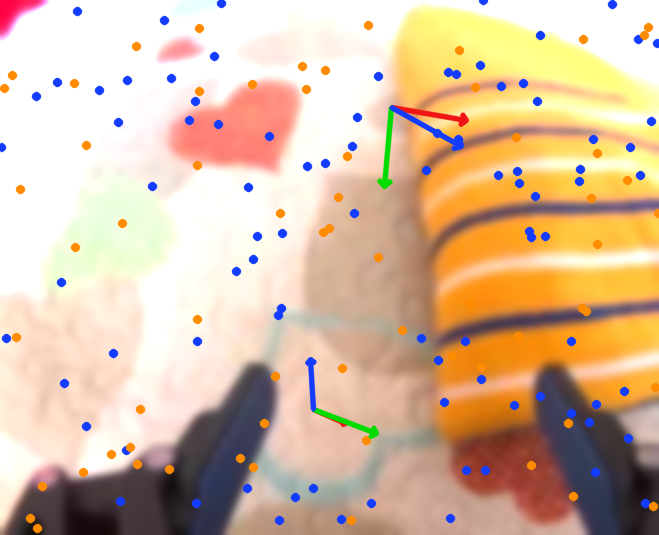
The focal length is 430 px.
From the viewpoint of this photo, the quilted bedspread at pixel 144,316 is 20.5 centimetres away.
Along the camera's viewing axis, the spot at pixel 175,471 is 7.4 centimetres out.
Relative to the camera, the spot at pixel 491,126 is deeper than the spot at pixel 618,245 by 3.8 centimetres.
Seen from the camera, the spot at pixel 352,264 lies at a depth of 21.4 centimetres.
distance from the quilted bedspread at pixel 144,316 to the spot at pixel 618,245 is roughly 22.2 centimetres
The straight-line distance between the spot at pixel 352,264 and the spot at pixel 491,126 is 9.5 centimetres.
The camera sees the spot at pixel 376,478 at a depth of 15.8 centimetres.
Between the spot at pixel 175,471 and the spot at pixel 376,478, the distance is 10.7 centimetres.
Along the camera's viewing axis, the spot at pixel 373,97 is 28.1 centimetres out.
